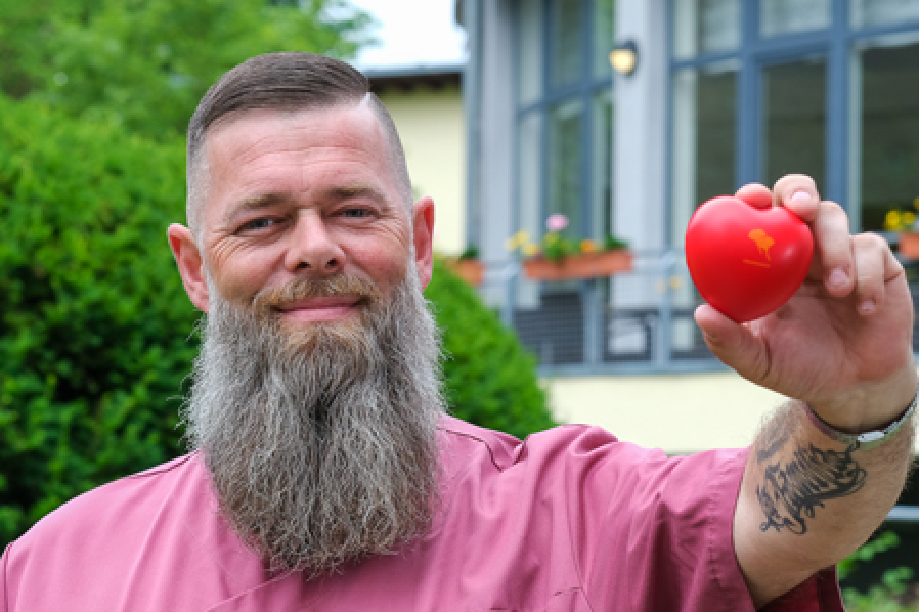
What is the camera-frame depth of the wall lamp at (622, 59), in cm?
1328.9
